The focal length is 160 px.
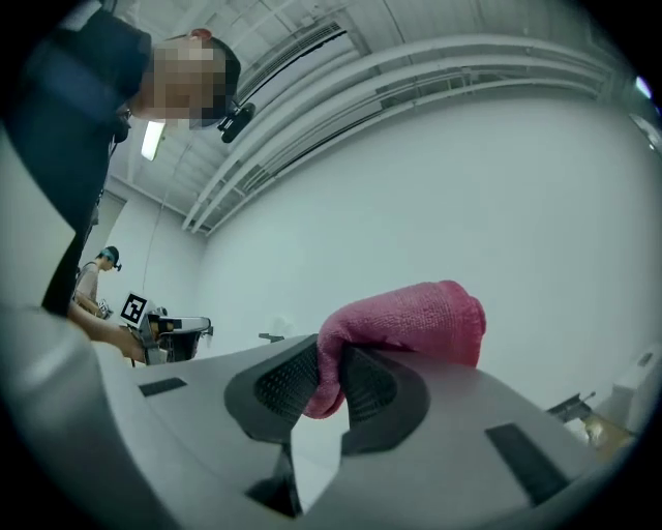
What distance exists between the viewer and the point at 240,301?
1.123 meters

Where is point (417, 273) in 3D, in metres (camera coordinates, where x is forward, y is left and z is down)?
(0.565, -0.327, 0.048)

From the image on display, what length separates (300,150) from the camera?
126.6 centimetres

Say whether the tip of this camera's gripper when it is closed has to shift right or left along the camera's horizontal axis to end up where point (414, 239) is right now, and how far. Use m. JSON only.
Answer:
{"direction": "right", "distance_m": 0.348}

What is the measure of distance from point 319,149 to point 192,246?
2.483 metres

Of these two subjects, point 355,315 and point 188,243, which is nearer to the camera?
point 355,315

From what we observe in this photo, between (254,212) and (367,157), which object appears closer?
(367,157)

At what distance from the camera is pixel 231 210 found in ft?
6.011

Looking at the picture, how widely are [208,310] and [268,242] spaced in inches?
46.24

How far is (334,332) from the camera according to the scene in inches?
3.78

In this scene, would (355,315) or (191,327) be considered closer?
(355,315)

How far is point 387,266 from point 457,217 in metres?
0.366

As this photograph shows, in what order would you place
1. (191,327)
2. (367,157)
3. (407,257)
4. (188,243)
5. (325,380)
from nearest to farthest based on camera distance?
1. (325,380)
2. (191,327)
3. (407,257)
4. (367,157)
5. (188,243)

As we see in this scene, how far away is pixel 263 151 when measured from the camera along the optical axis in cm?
114.1

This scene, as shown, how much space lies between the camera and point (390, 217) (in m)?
0.702

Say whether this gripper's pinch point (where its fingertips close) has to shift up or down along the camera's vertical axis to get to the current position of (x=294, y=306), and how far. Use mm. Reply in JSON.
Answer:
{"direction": "down", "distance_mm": 196}

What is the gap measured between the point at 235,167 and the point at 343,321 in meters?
1.931

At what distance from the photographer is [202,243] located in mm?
2221

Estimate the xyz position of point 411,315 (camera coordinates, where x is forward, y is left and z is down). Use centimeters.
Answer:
(8.1, -4.4, 3.1)

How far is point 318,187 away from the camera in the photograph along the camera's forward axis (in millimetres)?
1068

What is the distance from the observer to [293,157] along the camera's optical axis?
1327 millimetres

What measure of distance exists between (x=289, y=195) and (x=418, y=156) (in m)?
1.001

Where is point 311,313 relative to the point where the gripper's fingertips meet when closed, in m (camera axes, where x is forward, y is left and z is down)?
(0.647, 0.098, 0.204)

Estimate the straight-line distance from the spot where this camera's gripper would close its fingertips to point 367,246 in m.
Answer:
0.644

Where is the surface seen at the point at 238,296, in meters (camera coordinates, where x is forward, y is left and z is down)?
(1.166, 0.781, 0.291)

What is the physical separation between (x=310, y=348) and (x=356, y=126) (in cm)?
140.3

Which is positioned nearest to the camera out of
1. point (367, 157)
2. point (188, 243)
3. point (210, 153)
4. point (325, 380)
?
point (325, 380)
